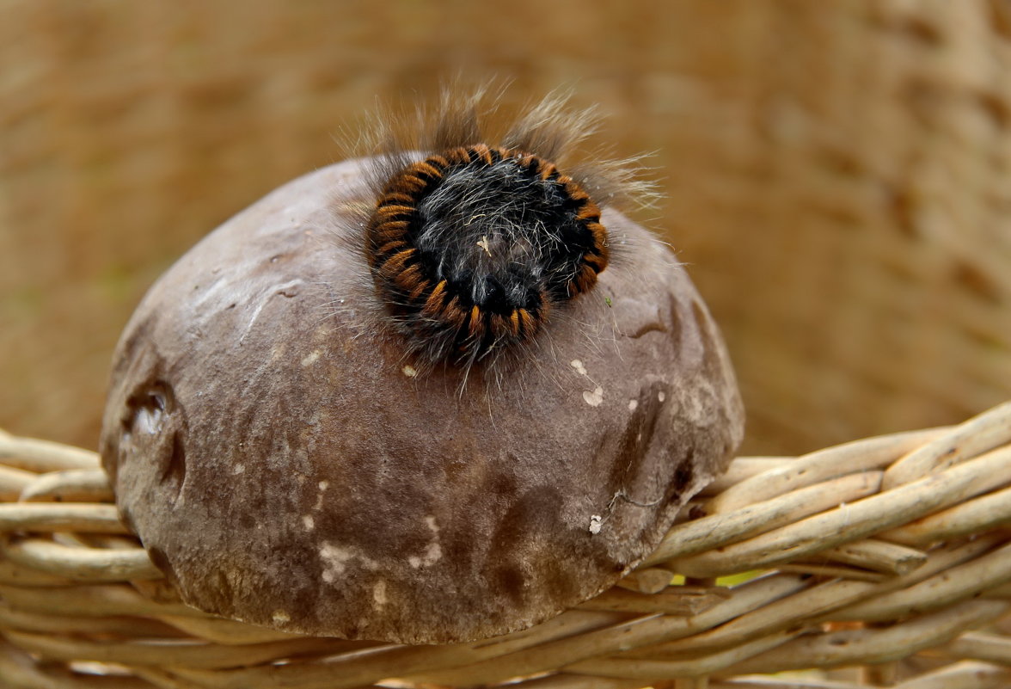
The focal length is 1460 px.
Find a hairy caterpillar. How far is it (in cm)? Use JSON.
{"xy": [484, 227], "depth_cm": 18.7}
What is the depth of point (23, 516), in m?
0.207
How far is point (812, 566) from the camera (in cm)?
20.6
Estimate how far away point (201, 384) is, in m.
0.192
